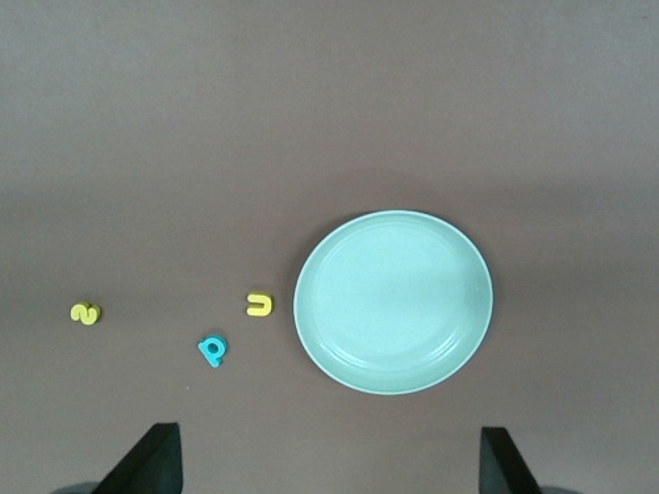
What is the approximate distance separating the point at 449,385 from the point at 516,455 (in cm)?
44.6

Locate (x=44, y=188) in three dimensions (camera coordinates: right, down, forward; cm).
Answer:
(-26.7, -5.5, 49.8)

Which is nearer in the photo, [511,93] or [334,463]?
[511,93]

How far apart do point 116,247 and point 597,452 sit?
0.58 m

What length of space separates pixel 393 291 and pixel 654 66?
329 millimetres

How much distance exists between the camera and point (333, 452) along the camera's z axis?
0.58 meters

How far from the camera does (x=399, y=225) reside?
494mm

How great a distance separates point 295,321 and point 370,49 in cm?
27.6

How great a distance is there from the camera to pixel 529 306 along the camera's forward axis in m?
0.52

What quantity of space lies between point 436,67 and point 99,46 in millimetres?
299

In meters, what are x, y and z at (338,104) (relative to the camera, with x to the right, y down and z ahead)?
(0.009, -0.132, 0.472)

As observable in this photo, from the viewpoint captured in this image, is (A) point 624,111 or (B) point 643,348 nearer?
(A) point 624,111

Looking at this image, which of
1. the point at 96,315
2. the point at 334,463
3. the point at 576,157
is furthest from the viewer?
the point at 334,463

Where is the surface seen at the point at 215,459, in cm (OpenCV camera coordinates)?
(-12.8, 24.0, 58.1)

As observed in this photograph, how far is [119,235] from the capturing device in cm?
51.0

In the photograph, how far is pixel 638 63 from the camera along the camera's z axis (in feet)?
1.50

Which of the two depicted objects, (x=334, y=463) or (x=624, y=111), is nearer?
(x=624, y=111)

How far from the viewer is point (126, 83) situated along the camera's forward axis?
470 millimetres

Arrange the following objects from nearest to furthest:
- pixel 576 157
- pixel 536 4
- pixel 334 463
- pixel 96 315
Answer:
pixel 536 4
pixel 576 157
pixel 96 315
pixel 334 463

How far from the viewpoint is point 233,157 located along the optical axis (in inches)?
19.16

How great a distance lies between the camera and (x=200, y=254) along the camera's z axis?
0.51 metres

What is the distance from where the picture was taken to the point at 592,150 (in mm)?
478

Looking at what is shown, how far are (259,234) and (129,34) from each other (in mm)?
209
